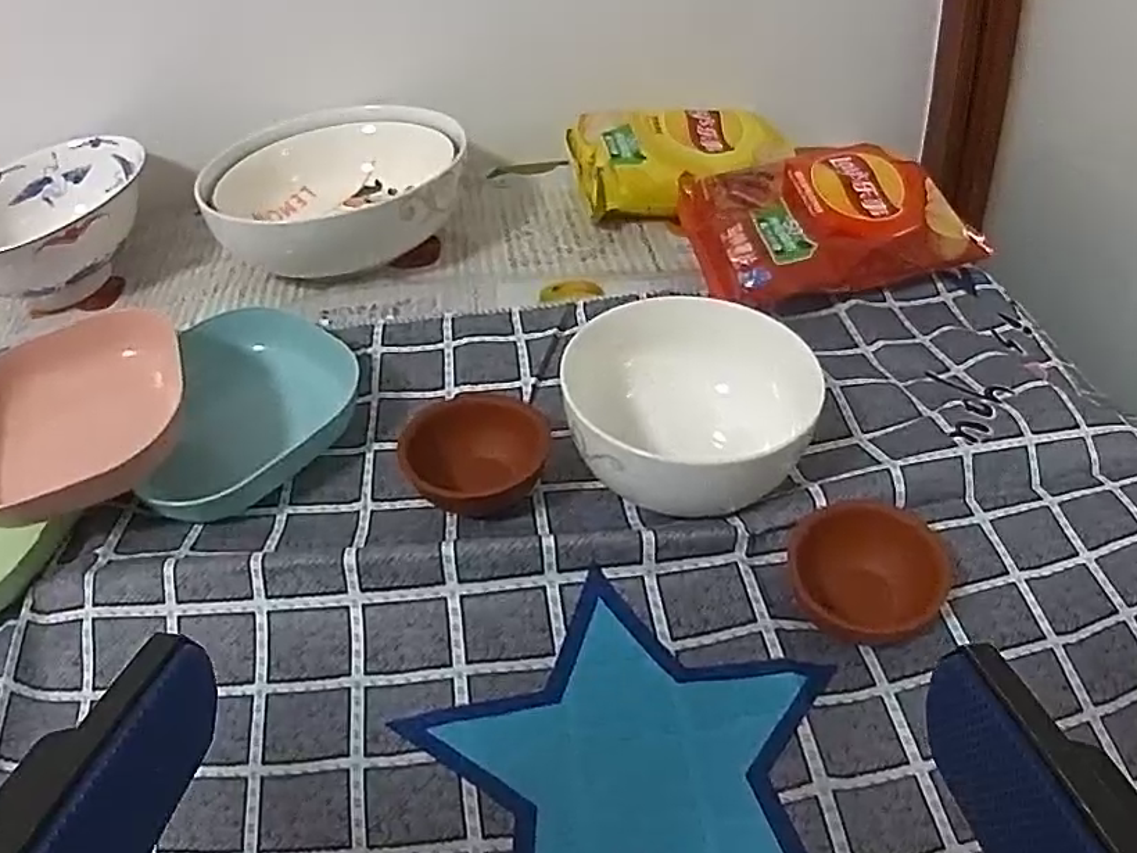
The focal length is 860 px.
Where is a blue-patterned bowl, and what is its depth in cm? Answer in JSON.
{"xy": [71, 230], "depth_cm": 50.2}
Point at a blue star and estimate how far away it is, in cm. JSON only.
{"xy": [634, 769], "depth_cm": 30.1}
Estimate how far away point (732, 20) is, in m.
0.653
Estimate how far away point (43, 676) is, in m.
0.326
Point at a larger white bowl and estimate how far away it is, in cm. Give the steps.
Pixel: (695, 400)
Edge pixels: (566, 407), (821, 407)
Size in pixels = 821 - 566 = 255 px
True size ≈ 11.8 cm
Distance = focal length * true size / size in pixels = 860 * 11.8 / 255 = 39.8 cm
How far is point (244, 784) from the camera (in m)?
0.295
